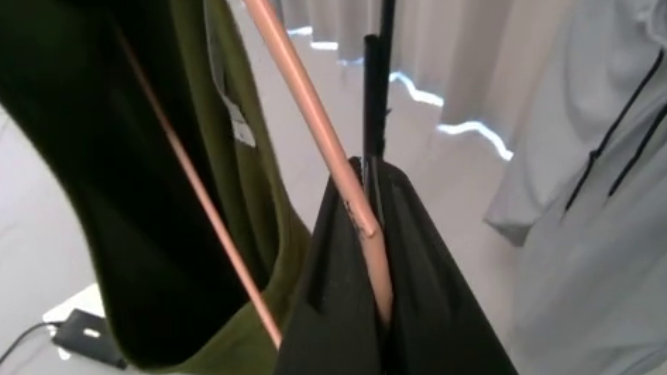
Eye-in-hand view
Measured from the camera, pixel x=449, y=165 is 1.55 m away.
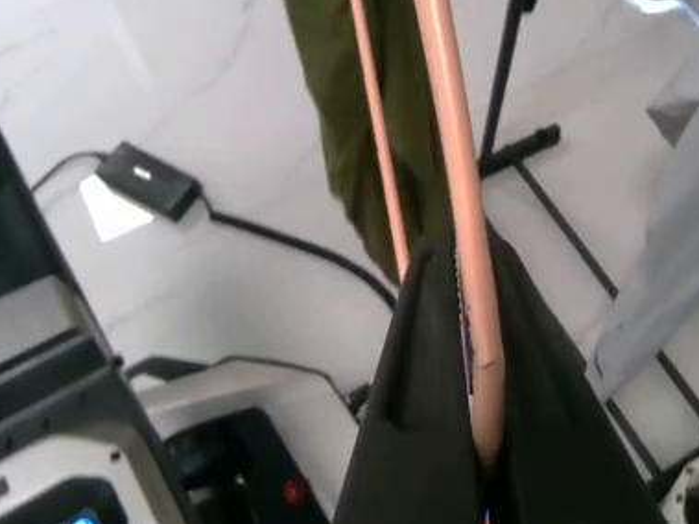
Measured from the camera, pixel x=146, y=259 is 1.28 m away.
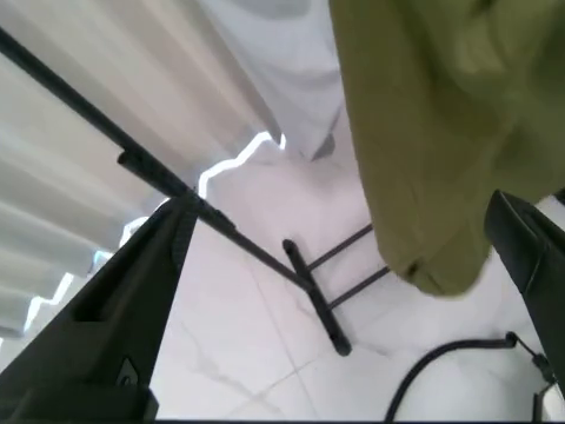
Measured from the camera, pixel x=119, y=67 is 1.18 m away.
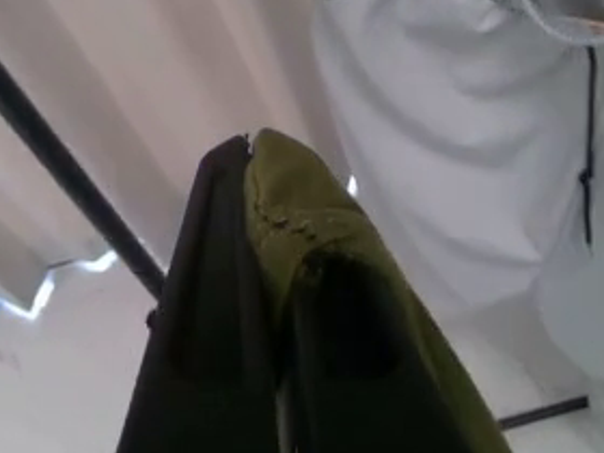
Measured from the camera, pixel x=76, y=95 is 1.26 m away.
